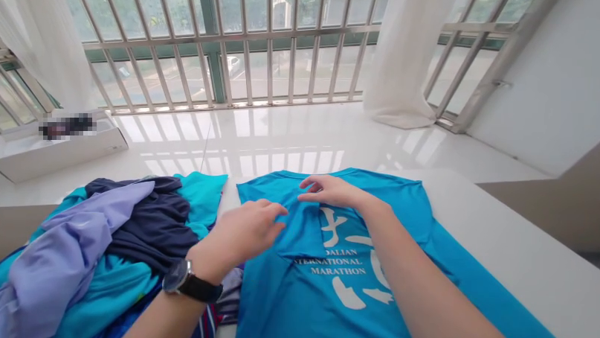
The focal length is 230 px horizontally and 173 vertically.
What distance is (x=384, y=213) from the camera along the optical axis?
1.315ft

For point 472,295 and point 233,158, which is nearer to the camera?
point 472,295

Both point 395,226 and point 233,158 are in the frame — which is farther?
point 233,158

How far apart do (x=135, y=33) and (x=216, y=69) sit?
382mm

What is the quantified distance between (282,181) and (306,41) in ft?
2.636

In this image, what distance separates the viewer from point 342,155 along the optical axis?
4.984ft

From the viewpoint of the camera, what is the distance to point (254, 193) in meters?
0.525

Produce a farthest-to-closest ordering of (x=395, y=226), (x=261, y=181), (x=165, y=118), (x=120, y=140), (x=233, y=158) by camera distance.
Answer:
(x=233, y=158) > (x=165, y=118) > (x=120, y=140) > (x=261, y=181) > (x=395, y=226)

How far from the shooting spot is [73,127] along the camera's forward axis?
0.657 m

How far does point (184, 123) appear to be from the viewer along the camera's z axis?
1.117 m

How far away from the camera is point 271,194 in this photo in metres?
0.527

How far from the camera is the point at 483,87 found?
2.719ft

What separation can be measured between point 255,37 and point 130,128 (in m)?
0.919

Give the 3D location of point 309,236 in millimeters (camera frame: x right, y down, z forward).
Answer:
(10, 149, 459)

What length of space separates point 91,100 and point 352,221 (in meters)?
1.193

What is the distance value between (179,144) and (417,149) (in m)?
1.248

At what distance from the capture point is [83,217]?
0.330 metres

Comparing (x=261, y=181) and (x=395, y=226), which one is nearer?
(x=395, y=226)

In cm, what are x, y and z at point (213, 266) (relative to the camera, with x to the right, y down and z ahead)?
(-9.4, 13.5, 26.3)

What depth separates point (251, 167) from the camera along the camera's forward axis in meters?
1.528

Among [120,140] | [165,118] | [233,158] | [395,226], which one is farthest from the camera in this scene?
[233,158]

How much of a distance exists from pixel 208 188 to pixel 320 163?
3.809 feet

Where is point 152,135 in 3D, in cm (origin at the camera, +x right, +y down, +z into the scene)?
(-84.9, -23.2, 116.8)
